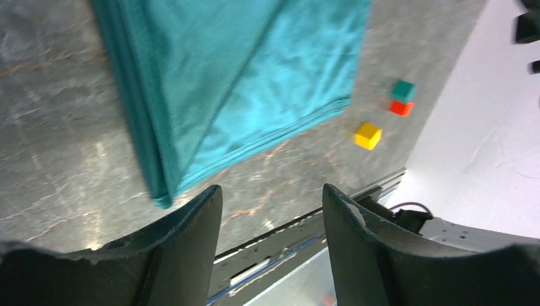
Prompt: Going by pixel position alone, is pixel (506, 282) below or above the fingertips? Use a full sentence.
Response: In the image, pixel (506, 282) is below the fingertips.

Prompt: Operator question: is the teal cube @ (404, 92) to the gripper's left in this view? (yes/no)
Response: no

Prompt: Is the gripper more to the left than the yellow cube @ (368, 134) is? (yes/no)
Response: yes

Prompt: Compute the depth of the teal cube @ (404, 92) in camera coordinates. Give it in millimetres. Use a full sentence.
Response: Along the camera's viewing axis, the teal cube @ (404, 92) is 425 millimeters out.

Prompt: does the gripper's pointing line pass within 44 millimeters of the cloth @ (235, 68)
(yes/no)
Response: yes

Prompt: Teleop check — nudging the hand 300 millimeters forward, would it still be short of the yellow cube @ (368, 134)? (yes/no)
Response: no

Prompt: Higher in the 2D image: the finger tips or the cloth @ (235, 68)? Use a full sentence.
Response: The cloth @ (235, 68) is higher in the 2D image.

